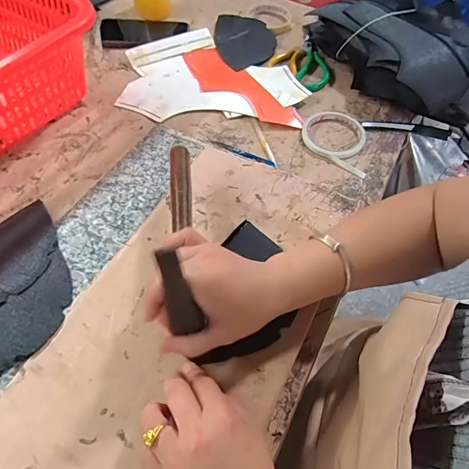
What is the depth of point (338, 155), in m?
0.57
